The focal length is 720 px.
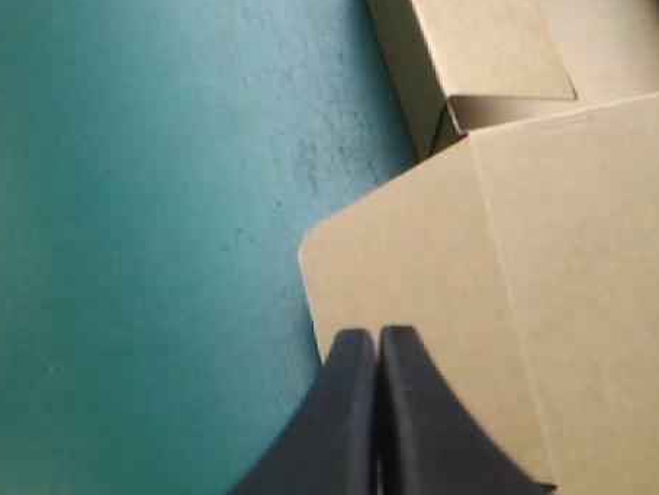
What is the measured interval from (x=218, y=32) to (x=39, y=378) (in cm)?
24.4

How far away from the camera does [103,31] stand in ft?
1.59

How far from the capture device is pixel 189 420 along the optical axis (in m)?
0.40

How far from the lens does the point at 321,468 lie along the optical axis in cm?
7.9

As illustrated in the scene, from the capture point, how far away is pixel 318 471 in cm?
7.9

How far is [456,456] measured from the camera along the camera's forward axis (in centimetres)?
8.0

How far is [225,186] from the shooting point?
17.67 inches

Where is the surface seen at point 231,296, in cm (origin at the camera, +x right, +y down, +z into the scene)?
(-5.7, 2.8, 42.6)

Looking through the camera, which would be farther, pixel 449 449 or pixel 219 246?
pixel 219 246

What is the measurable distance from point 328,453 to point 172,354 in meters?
0.35

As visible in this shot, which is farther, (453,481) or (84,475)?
(84,475)

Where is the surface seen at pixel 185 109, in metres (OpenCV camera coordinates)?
(-0.093, -0.090, 0.466)

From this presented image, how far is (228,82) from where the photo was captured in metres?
0.47

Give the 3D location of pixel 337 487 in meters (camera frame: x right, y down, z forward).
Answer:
(0.001, 0.024, 0.075)

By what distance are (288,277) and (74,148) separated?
158mm

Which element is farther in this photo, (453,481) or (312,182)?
(312,182)

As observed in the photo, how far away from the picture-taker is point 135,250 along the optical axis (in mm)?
435

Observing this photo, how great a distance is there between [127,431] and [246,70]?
0.23m

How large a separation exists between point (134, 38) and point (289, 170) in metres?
0.14

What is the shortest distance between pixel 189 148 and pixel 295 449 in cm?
39.3

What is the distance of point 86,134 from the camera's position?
0.46m
